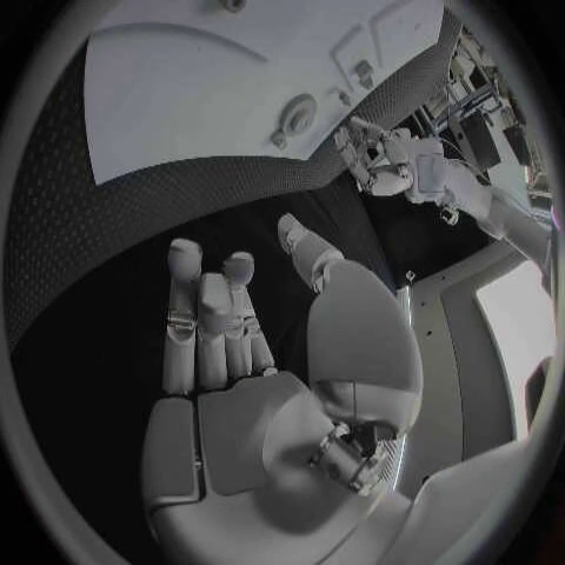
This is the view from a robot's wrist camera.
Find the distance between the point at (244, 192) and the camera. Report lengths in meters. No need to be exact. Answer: Close to 0.31 m.
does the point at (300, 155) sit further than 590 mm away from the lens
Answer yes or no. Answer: No.
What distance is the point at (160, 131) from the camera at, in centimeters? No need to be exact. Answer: About 9 cm from the camera.
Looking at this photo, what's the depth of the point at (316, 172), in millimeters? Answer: That's 464 mm.
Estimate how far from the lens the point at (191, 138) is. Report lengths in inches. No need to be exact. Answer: It's roughly 5 in from the lens.
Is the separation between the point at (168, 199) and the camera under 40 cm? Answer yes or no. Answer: Yes.
